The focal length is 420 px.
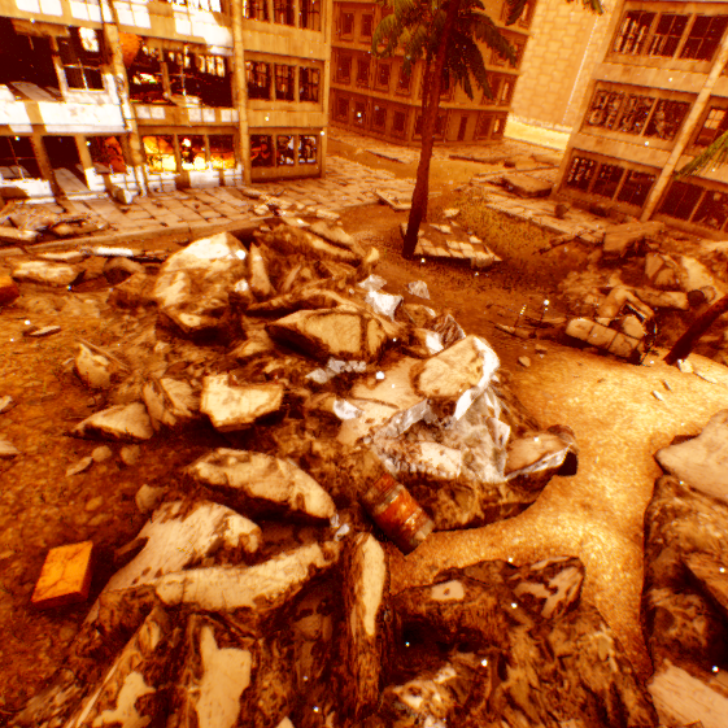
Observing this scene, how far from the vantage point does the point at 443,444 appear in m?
6.30

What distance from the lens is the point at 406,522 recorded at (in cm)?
497

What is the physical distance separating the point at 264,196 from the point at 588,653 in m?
19.8

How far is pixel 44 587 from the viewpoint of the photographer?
4.17 m

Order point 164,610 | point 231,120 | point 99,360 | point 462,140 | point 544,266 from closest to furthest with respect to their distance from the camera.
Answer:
point 164,610
point 99,360
point 544,266
point 231,120
point 462,140

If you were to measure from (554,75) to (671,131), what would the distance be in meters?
36.9

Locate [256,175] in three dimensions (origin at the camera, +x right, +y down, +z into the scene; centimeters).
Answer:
(-558, -984, 2195)

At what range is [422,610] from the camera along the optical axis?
4.30 meters

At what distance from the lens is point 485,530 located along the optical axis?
230 inches

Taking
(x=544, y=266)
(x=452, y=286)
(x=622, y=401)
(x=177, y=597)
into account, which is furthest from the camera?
(x=544, y=266)

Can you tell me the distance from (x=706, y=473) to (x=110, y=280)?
13.6 m

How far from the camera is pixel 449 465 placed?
5908 mm

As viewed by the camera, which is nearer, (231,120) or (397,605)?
(397,605)

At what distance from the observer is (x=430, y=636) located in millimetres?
4349

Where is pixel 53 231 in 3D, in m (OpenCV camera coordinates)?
(-10.10, -4.33, 14.05)

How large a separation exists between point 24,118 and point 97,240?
5.75m

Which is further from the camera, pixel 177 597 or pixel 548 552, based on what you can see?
pixel 548 552

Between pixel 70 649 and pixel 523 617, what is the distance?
4647mm

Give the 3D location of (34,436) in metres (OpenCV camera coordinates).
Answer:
(-4.60, 1.02, 6.05)

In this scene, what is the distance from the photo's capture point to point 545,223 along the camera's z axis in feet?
62.1

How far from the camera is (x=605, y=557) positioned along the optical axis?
5972 mm

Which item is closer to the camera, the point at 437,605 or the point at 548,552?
the point at 437,605

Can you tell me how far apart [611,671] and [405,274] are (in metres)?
11.8
